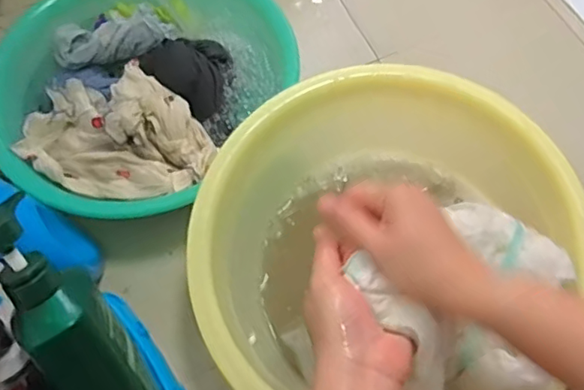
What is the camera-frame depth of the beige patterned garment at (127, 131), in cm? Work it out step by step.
Edge pixels: (12, 148), (217, 150)
Actual size parallel to the image plane ≈ 24.3 cm
Size in pixels = √((217 - 12)² + (150 - 148)²) = 205 px
Focal length ≈ 560 px
Depth = focal length · actual size / size in pixels = 560 · 24.3 / 205 = 66.4 cm
